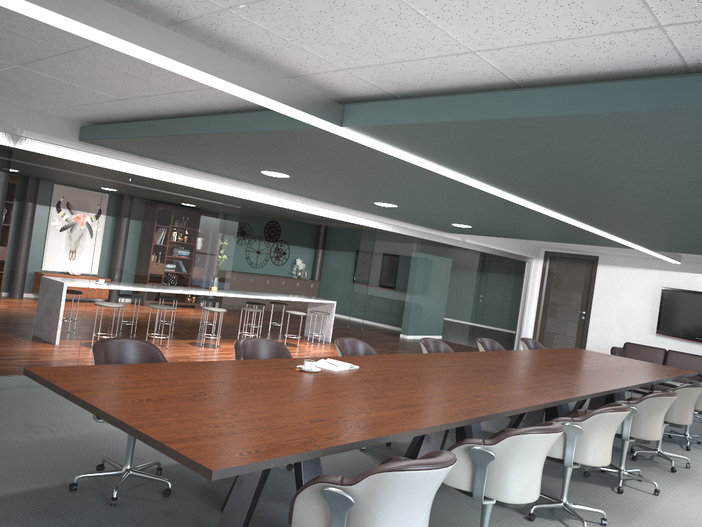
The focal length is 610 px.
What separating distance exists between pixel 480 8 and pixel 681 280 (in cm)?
995

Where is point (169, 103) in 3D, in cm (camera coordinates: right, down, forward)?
(-114, -100, 382)

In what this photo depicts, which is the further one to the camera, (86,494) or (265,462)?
(86,494)

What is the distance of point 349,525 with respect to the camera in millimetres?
2013

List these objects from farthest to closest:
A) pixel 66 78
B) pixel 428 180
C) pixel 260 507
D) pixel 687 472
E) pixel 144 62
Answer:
pixel 687 472 → pixel 428 180 → pixel 66 78 → pixel 260 507 → pixel 144 62

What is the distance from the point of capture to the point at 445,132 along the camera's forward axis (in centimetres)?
284

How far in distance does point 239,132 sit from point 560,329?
31.1 ft

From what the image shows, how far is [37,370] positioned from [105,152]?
9.67 feet

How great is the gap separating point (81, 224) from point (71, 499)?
273cm

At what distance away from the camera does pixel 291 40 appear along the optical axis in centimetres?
239

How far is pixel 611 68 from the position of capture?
220 centimetres

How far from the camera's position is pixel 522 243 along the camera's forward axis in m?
11.3

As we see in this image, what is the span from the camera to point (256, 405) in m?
2.59

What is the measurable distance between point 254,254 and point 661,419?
35.5 feet

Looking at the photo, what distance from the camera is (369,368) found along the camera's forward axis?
3.92 metres

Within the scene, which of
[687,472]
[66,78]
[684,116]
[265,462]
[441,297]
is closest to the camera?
[265,462]

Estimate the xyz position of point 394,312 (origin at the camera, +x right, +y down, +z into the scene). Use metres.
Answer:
(0.62, 0.70, 8.65)

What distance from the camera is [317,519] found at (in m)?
2.06

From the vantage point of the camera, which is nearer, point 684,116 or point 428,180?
point 684,116

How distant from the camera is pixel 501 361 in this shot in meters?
5.24

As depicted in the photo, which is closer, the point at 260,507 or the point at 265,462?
the point at 265,462

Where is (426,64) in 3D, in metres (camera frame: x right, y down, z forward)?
(0.30, -0.80, 2.44)

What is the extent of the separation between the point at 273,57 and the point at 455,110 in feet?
2.68
